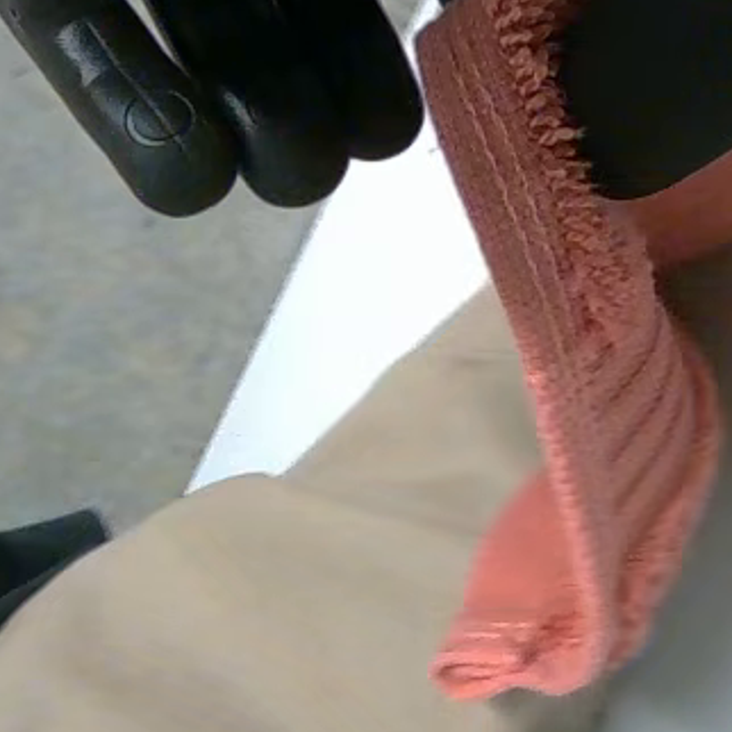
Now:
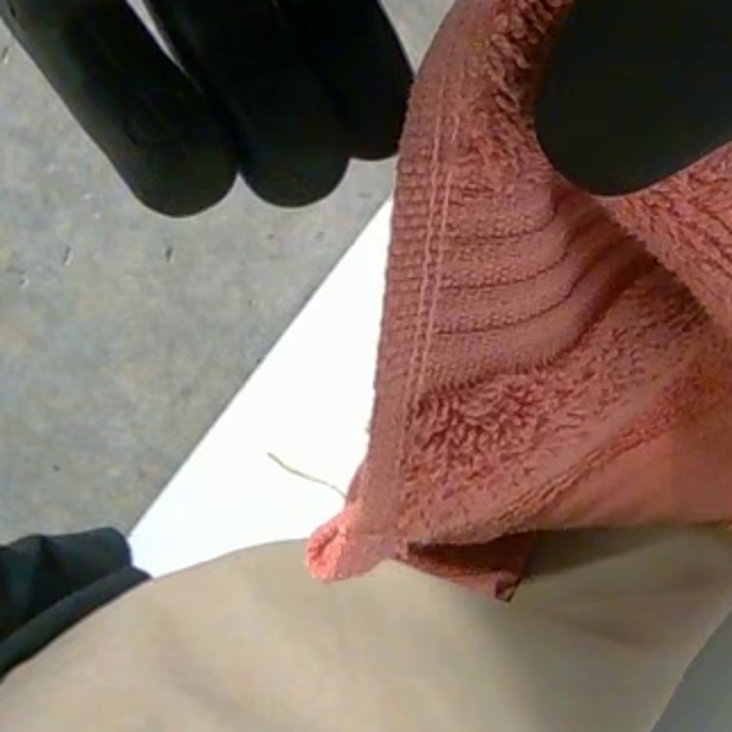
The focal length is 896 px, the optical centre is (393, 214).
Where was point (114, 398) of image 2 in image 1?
[130, 380]
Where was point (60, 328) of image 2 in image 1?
[56, 321]
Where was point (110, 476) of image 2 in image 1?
[144, 457]
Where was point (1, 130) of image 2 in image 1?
out of view
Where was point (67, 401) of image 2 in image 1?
[82, 392]
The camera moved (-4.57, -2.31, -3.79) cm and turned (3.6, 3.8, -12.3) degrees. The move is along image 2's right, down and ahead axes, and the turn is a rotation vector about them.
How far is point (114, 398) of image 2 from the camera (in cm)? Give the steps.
In image 1: (130, 380)
Lens distortion: small
Corrected for the turn = (130, 380) rotated by (-3.6, -3.8, 12.3) degrees = (24, 374)
Parallax in x = 24 - 114 = -90 px
Pixels from centre = 24 - 393 = -369 px
Depth = (focal length * move right - pixels from centre * move ahead) / parallax = (896 * (-4.57) - (-369) * (-3.79)) / (-90) = (-4094.72 - 1398.51) / (-90) = -5493.23 / (-90) = 61.0 cm
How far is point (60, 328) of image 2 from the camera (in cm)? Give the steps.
In image 1: (56, 321)
Lens distortion: small
Corrected for the turn = (56, 321) rotated by (-3.6, -3.8, 12.3) degrees = (-38, 298)
Parallax in x = -38 - 60 = -98 px
Pixels from centre = -38 - 393 = -431 px
Depth = (focal length * move right - pixels from centre * move ahead) / parallax = (896 * (-4.57) - (-431) * (-3.79)) / (-98) = (-4094.72 - 1633.49) / (-98) = -5728.21 / (-98) = 58.5 cm
